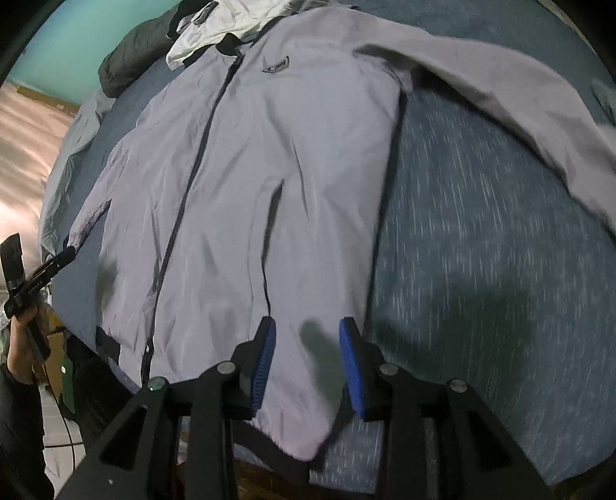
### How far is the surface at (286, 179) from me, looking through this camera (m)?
Maybe 0.206 meters.

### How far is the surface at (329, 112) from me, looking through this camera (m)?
Maybe 0.201 meters.

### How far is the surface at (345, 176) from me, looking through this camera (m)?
Maybe 0.175 meters.

